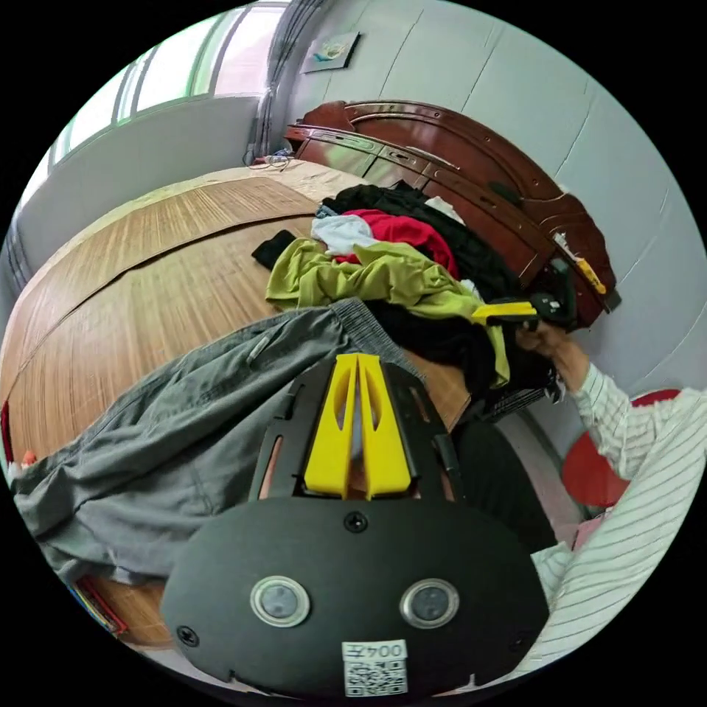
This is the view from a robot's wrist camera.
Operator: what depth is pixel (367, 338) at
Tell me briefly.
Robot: Roughly 36.4 cm from the viewpoint.
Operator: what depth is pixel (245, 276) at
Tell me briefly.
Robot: Roughly 43.8 cm from the viewpoint.
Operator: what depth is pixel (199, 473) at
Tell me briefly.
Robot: Roughly 19.2 cm from the viewpoint.
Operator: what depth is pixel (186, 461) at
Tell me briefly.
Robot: Roughly 19.7 cm from the viewpoint.
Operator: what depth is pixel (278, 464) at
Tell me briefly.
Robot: Roughly 6.3 cm from the viewpoint.
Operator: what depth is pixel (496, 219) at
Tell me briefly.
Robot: Roughly 69.0 cm from the viewpoint.
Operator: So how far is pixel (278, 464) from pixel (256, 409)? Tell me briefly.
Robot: That's roughly 23.2 cm.
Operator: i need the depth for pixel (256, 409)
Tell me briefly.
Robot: Somewhere near 26.4 cm.
